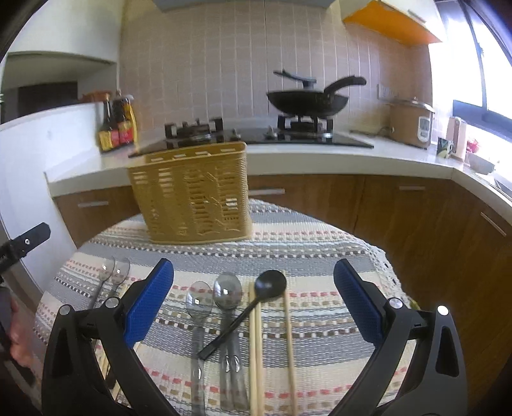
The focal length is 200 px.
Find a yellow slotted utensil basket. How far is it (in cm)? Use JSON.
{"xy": [195, 192], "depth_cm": 27.5}
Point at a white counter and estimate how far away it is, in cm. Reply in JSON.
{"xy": [320, 157], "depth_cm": 41.8}
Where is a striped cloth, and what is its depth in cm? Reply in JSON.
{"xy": [320, 243], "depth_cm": 30.9}
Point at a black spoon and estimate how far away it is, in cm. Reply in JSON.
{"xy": [266, 288], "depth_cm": 23.4}
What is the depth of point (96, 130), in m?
0.635
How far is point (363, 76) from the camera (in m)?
0.795
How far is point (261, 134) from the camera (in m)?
0.565
